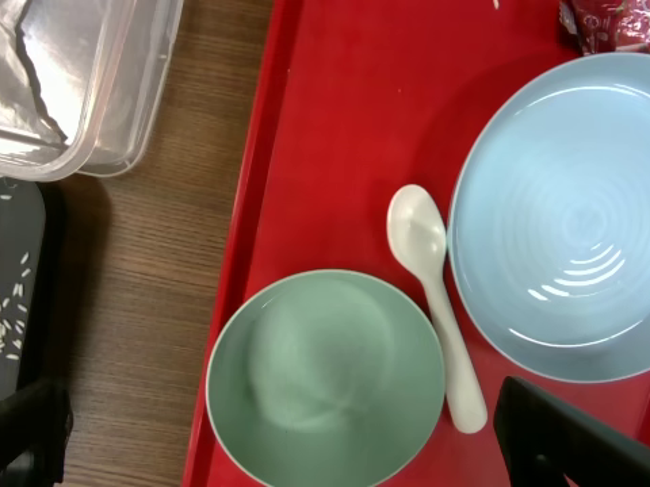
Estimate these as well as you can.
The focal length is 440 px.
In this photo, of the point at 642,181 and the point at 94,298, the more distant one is the point at 642,181.
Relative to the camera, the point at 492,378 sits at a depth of 28.2 cm.
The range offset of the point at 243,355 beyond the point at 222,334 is 4.7 cm.
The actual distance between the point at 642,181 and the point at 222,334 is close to 26.1 cm.
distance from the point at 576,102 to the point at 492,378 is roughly 17.1 cm
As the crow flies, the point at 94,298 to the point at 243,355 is 9.1 cm.
